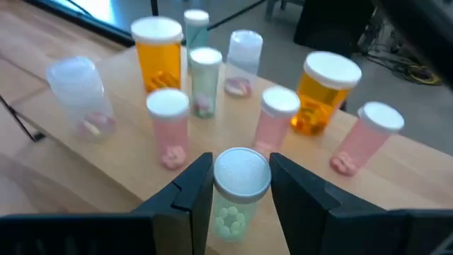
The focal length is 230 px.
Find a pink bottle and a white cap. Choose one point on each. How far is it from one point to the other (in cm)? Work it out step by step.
Pink bottle: at (379, 123), depth ≈ 15.2 cm
White cap: at (330, 68), depth ≈ 18.6 cm
Offset in the image plane ≈ 4.8 cm
Depth offset = 18.6 − 15.2 = 3.4 cm
Total distance = √(offset in the image plane² + depth offset²) = √(4.8² + 3.4²) = 5.9 cm
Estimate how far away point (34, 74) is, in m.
0.318
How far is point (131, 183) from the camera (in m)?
0.171
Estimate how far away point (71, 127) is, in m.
0.200
